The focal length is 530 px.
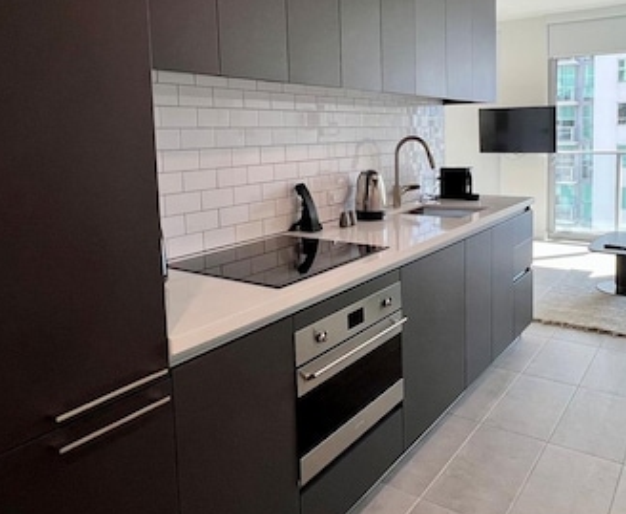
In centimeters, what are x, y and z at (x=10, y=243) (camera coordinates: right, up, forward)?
(-52, 3, 93)

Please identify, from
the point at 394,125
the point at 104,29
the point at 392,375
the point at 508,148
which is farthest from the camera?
the point at 508,148

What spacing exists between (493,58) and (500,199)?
1083 millimetres

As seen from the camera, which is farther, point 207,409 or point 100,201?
point 207,409

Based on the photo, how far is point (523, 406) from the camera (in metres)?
2.83

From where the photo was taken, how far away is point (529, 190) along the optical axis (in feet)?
21.3

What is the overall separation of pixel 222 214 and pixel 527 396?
6.23 ft

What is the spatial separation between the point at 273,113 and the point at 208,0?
2.71 ft

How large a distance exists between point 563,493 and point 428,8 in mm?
2339

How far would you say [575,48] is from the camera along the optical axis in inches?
229

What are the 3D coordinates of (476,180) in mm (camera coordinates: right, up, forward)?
(2093, 1015, 6720)

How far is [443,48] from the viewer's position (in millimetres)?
2950

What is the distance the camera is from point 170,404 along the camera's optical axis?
1257mm

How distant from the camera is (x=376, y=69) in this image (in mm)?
2393

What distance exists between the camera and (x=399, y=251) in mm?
2024

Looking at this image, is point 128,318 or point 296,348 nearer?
point 128,318

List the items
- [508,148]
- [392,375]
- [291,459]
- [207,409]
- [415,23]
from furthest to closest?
[508,148]
[415,23]
[392,375]
[291,459]
[207,409]

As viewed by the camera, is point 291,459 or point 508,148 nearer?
point 291,459

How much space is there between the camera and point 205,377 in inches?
52.4

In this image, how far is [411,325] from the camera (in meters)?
2.15

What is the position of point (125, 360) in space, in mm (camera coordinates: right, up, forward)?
(-386, -201, 1145)

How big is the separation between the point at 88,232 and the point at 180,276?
0.78 m

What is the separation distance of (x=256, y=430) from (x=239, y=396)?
0.13 metres
